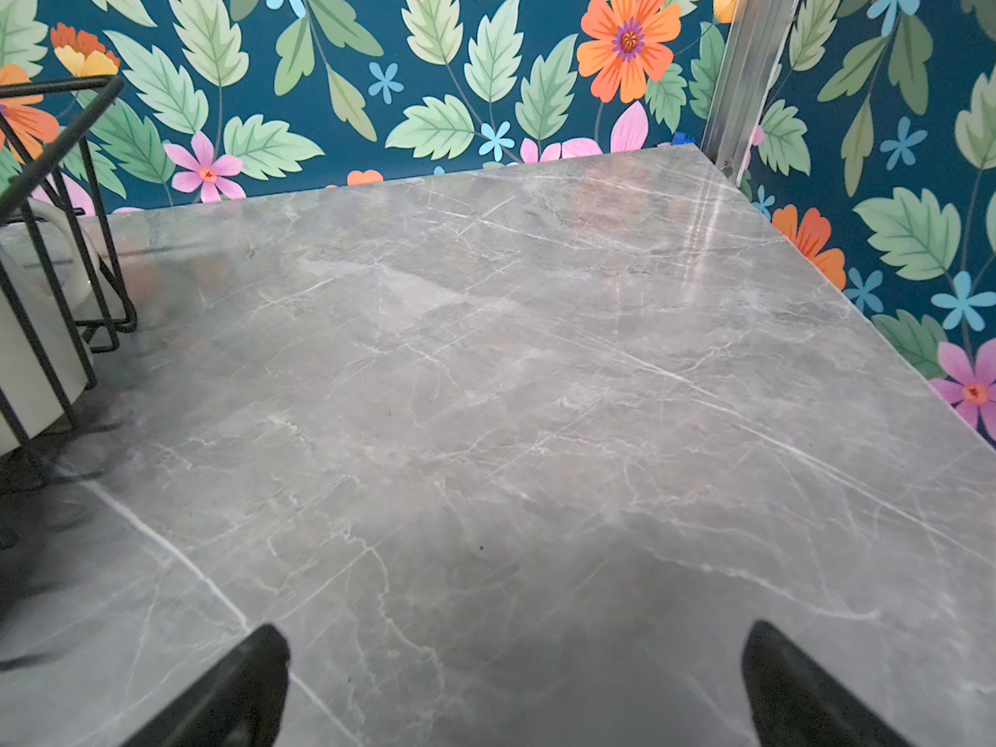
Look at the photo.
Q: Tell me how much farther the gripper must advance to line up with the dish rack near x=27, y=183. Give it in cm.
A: 10.7
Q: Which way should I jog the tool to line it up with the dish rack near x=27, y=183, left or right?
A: left
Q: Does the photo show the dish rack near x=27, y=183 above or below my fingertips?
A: above
